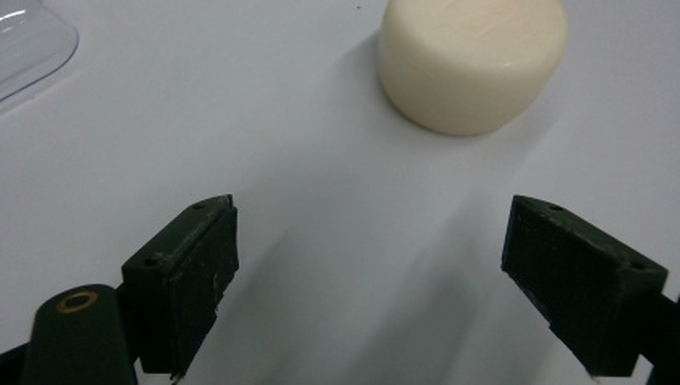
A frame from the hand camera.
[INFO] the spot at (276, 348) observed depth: 10.8 centimeters
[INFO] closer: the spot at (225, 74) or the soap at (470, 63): the soap at (470, 63)
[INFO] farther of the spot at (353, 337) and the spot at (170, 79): the spot at (170, 79)
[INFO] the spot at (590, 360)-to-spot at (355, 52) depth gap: 9.4 centimeters
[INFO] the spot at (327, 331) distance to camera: 11.1 centimeters
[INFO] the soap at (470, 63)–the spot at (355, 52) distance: 6.8 centimeters
